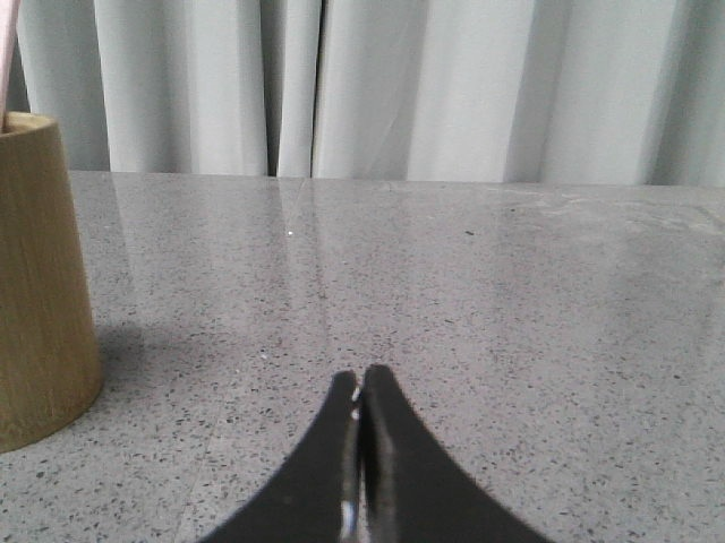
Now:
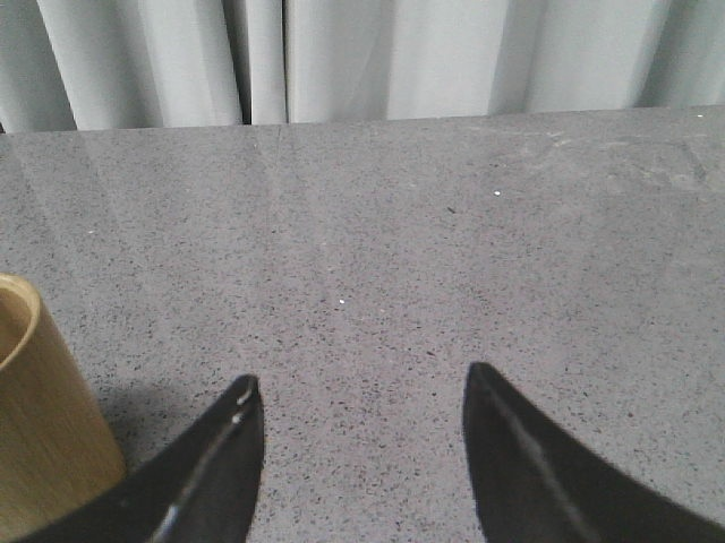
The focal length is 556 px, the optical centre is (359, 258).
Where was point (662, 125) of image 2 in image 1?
[674, 195]
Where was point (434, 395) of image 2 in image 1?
[453, 350]
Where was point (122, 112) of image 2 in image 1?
[156, 155]
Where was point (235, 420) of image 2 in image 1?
on the gripper
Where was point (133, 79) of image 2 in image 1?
[171, 131]
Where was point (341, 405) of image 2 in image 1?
[349, 351]
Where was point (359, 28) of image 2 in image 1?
[384, 96]
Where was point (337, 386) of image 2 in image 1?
[345, 337]
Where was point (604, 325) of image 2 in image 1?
[637, 312]
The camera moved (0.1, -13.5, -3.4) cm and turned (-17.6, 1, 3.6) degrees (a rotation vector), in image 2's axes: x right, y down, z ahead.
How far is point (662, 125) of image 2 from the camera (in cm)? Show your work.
In image 1: (674, 195)
Lens distortion: small
Corrected for the turn = (674, 195) rotated by (17.6, -1, -3.6) degrees = (679, -11)
Disparity in y = -11 − 125 = -136 px
Pixels from centre = -11 − 258 = -269 px
Depth = (focal length × move down − pixels from centre × move ahead) / disparity = (556 × (-13.5) − (-269) × (-3.4)) / (-136) = (-7506 − 914.6) / (-136) = -8420.6 / (-136) = 61.9 cm
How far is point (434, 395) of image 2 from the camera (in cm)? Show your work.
In image 1: (453, 350)
Lens distortion: small
Corrected for the turn = (453, 350) rotated by (17.6, -1, -3.6) degrees = (443, 172)
Disparity in y = 172 − 395 = -223 px
Pixels from centre = 172 − 258 = -86 px
Depth = (focal length × move down − pixels from centre × move ahead) / disparity = (556 × (-13.5) − (-86) × (-3.4)) / (-223) = (-7506 − 292.4) / (-223) = -7798.4 / (-223) = 35.0 cm
